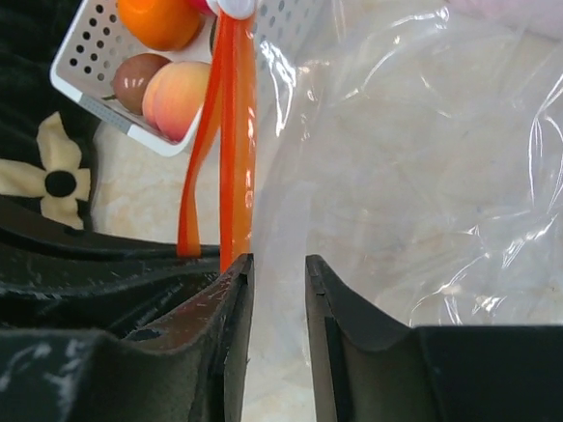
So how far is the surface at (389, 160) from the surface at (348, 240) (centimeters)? Around 7.1 cm, point to point.
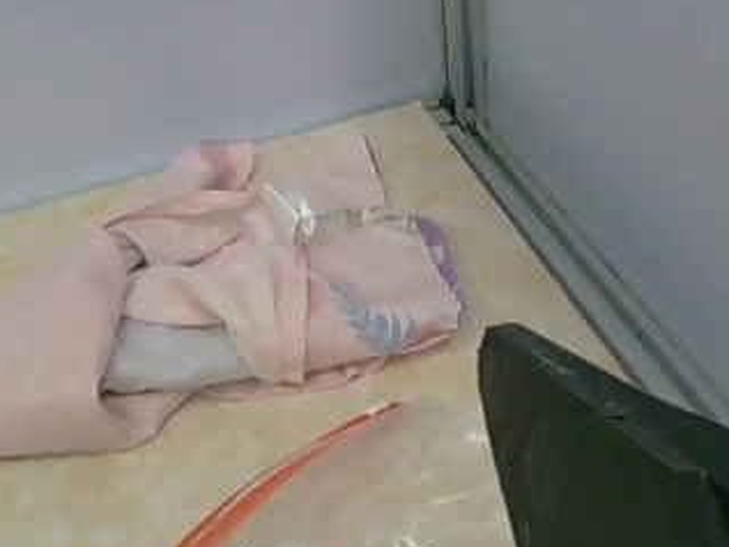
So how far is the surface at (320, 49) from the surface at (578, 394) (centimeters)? Around 69.4 cm, point to point.
